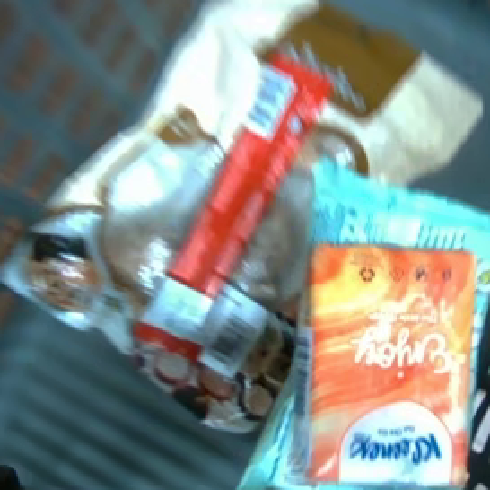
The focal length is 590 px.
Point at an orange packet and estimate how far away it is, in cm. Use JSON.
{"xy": [393, 293], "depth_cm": 18.5}
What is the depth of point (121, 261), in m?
0.297
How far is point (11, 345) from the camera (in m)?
0.318
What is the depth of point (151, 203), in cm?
30.5
